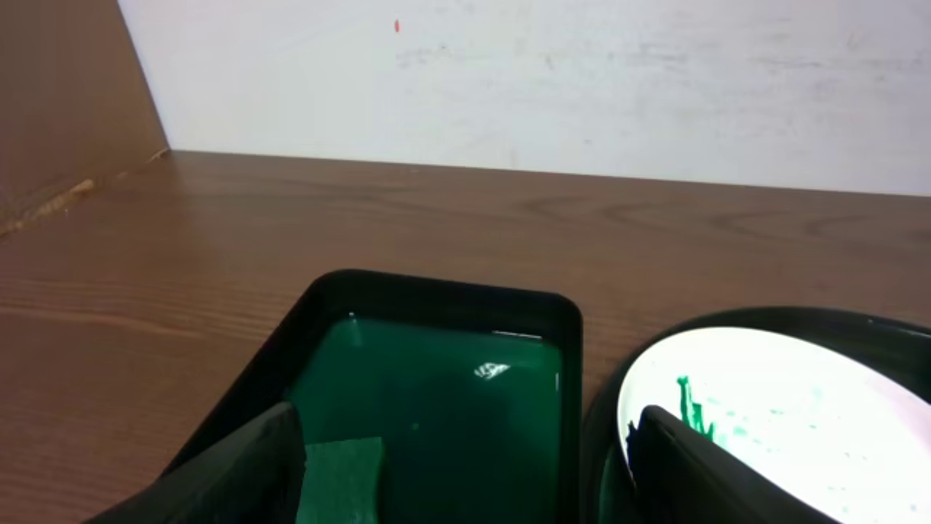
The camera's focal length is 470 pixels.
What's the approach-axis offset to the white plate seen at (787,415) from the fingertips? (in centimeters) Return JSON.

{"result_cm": 14.2}

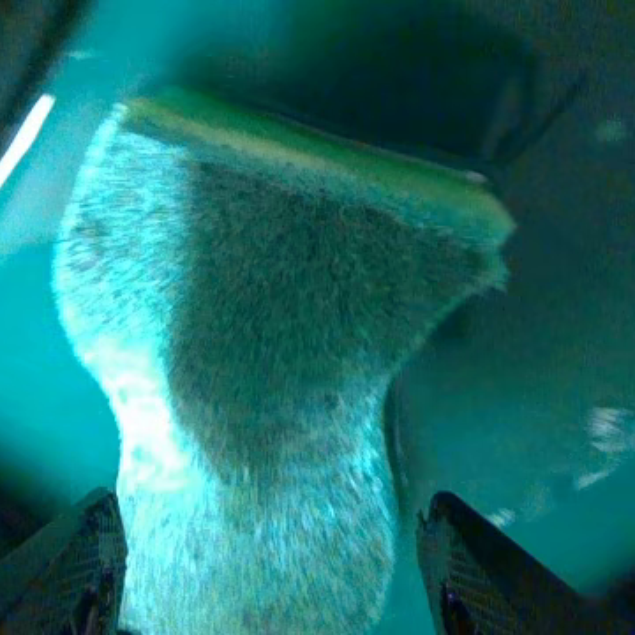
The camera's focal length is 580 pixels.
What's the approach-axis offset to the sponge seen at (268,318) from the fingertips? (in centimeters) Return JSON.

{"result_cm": 2.2}

